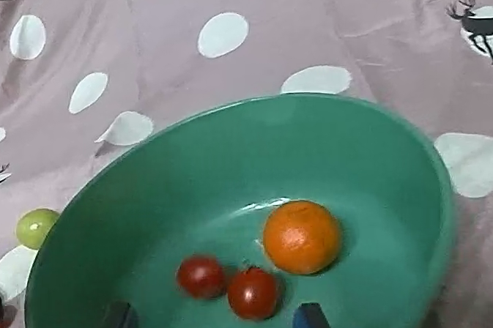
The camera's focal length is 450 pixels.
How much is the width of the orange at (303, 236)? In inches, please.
Somewhere near 1.7 inches.
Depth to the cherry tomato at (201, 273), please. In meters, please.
The camera is 0.253 meters from the cherry tomato at (201, 273).
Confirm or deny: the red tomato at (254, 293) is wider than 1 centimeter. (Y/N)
Y
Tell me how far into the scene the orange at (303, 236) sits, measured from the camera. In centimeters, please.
It's about 23.5 centimeters away.
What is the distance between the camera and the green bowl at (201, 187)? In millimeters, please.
I'd say 301 millimeters.
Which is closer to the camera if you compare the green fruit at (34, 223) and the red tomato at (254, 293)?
The red tomato, by the look of it.
